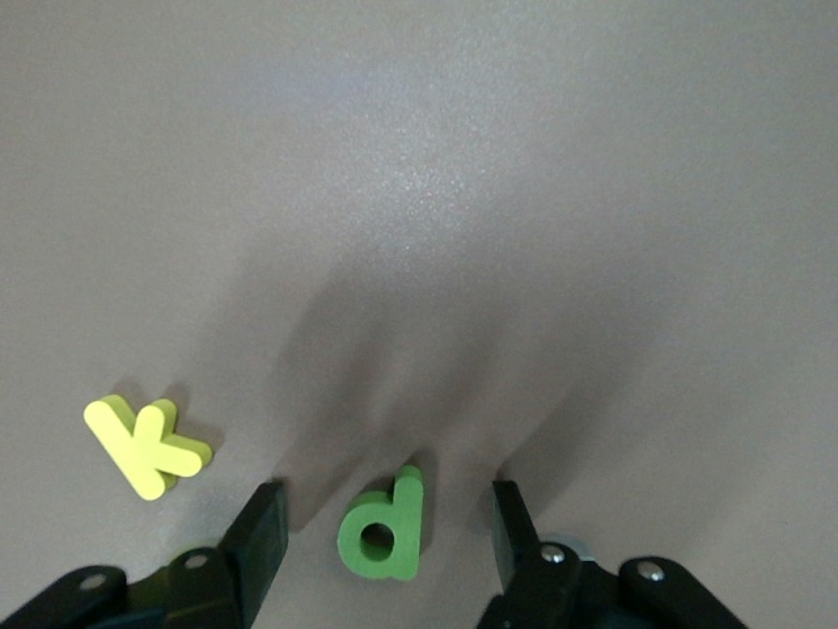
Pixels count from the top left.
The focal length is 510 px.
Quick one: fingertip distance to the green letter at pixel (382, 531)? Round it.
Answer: About 0.01 metres
